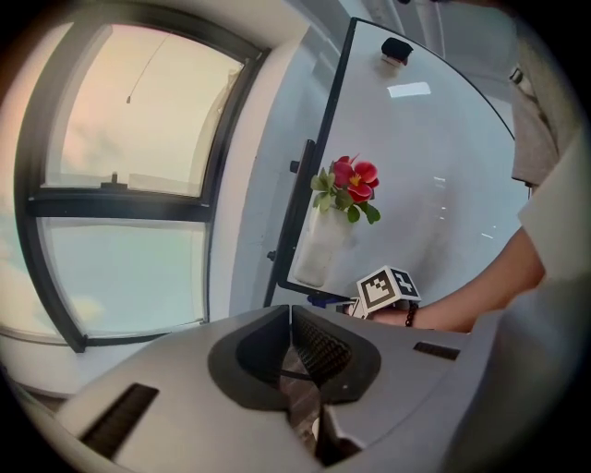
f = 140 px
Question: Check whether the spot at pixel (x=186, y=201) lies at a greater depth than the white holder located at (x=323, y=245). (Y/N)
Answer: Y

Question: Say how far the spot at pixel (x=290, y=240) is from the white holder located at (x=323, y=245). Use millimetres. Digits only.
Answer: 80

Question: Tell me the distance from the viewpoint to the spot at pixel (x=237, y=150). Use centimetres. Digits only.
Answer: 44.4

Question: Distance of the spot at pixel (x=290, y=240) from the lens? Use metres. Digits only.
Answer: 0.282

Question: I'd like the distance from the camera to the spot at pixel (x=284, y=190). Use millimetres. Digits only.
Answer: 466

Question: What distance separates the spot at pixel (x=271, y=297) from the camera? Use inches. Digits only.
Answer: 13.5

